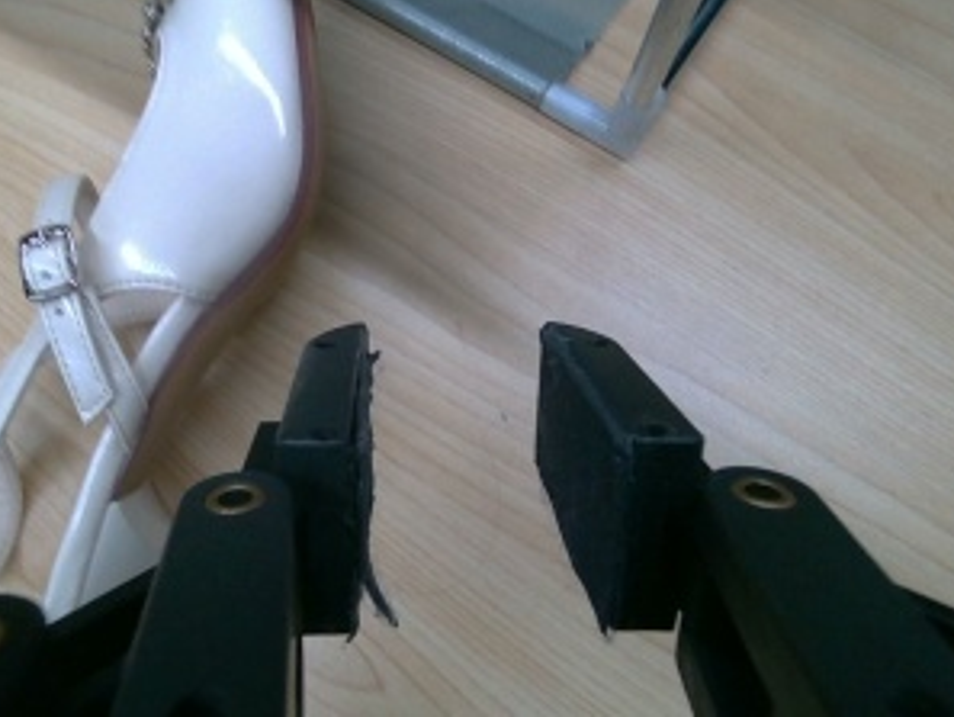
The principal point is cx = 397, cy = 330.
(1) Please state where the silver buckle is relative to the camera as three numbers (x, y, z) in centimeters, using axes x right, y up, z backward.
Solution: (-7.9, 2.0, -15.6)
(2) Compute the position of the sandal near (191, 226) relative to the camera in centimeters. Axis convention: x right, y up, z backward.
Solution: (-5.0, 2.5, -17.0)
